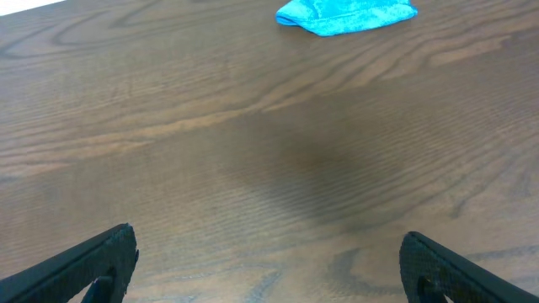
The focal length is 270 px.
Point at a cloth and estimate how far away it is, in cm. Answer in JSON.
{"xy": [328, 17], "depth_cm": 38.4}
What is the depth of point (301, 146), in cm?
31.6
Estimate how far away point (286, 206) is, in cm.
28.6
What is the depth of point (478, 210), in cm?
26.7
